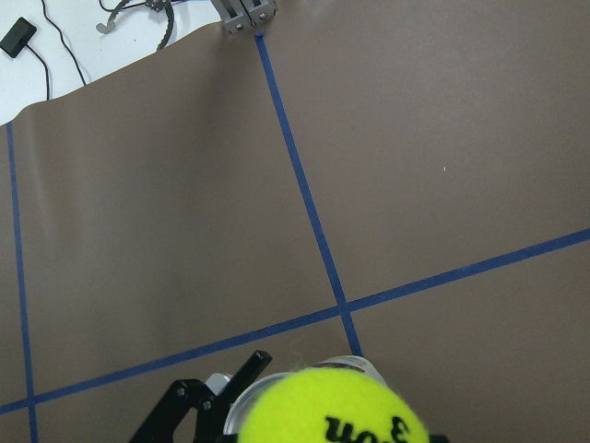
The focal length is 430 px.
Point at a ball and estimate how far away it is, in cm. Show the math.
Location: (323, 405)
Edge pixels: (254, 405), (407, 405)
Size in the image = 407 - 254 = 153 px
True size ≈ 4.9 cm
Distance = focal length · true size / size in the image = 430 · 4.9 / 153 = 13.8 cm
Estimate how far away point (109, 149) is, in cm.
56.5
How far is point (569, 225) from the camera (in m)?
0.398
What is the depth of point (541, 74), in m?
0.436
